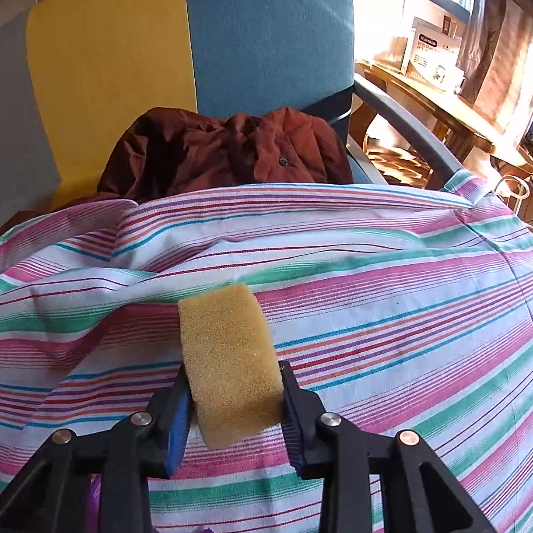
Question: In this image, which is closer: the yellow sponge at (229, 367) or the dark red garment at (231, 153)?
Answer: The yellow sponge sits closer.

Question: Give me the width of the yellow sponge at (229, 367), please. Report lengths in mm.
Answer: About 35 millimeters, judging by the image.

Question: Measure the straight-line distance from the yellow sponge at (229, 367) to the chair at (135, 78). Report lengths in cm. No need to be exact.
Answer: Estimated: 61 centimeters.

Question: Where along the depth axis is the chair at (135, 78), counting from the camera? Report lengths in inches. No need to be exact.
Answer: It's about 16 inches away.

